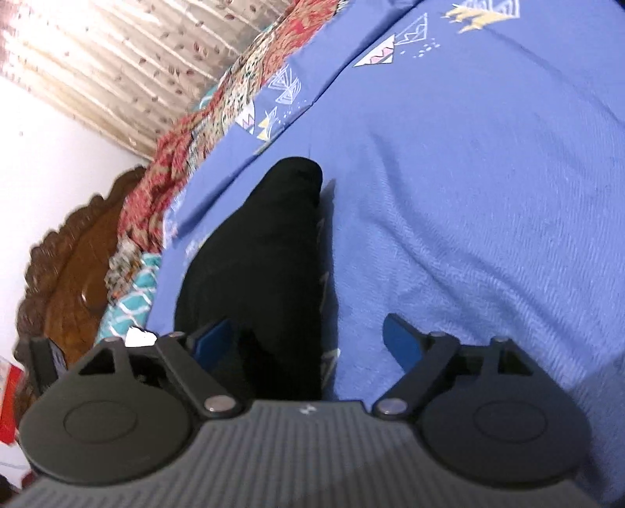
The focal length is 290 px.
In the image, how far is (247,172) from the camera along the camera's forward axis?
569 mm

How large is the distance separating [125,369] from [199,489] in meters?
0.046

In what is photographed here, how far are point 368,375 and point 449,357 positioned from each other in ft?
0.239

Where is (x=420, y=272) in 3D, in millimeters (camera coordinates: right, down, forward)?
(57, 9, 140)

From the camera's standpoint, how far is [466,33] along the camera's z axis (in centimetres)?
18.7

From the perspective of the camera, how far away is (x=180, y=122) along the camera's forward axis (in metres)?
1.203

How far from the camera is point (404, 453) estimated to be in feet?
0.137

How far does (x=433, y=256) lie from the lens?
132 mm

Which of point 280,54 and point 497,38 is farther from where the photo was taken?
point 280,54

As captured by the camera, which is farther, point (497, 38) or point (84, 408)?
point (497, 38)

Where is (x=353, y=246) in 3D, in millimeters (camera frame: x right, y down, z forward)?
(31, -5, 195)

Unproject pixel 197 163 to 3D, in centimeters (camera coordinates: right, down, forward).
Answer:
(-34.0, -27.9, 82.9)

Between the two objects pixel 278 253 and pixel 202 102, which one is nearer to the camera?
pixel 278 253

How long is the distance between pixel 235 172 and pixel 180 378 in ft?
1.993

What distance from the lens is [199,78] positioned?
46.25 inches

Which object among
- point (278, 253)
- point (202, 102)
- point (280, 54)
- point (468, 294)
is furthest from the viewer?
point (202, 102)

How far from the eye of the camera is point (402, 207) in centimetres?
16.8

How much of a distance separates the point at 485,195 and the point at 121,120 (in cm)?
180.8

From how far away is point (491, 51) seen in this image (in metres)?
0.152

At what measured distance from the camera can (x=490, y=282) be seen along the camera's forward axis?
10.1 centimetres

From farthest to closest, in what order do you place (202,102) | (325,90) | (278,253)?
1. (202,102)
2. (325,90)
3. (278,253)

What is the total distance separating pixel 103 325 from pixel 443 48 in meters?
1.185

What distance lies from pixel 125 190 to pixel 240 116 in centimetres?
108.0
